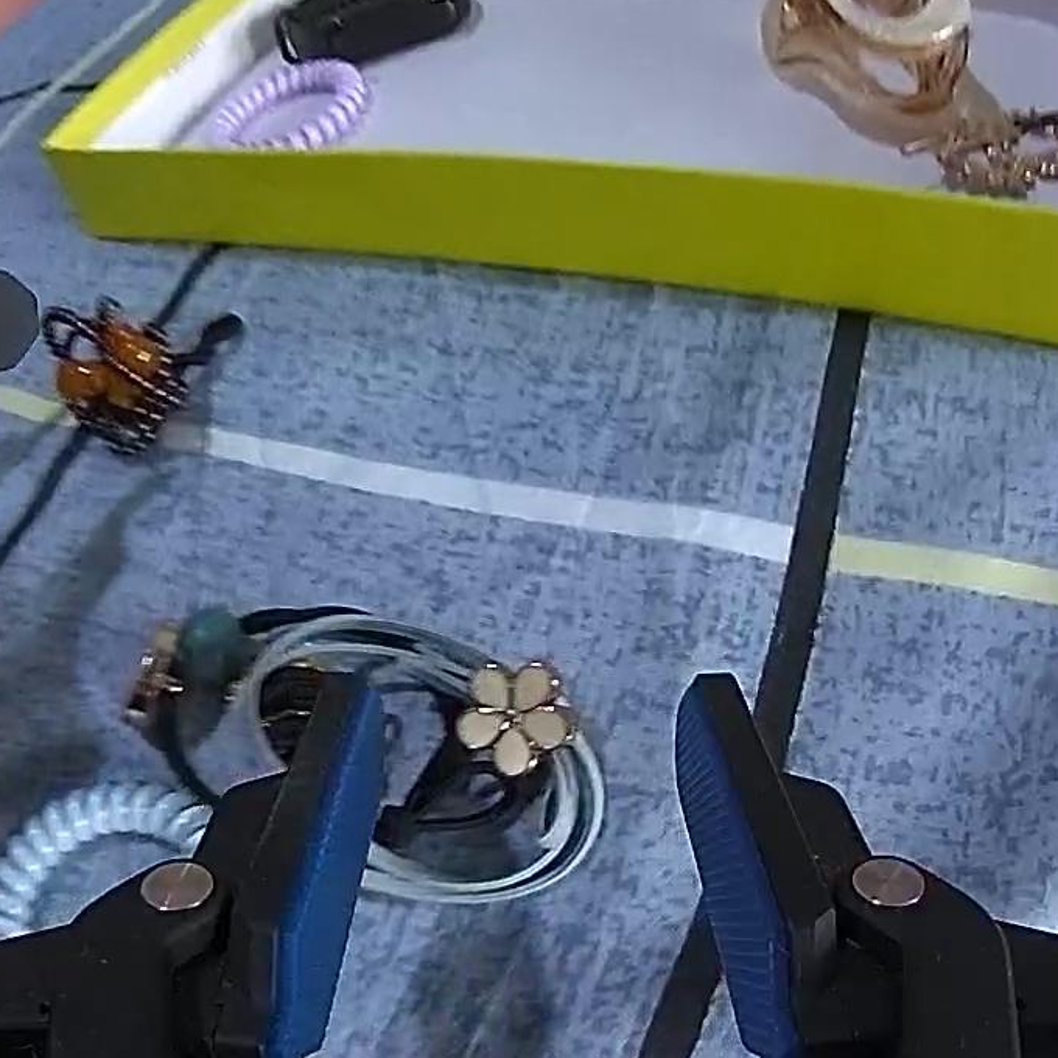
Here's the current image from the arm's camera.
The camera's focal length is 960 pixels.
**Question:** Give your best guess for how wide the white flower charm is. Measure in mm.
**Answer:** About 17 mm across.

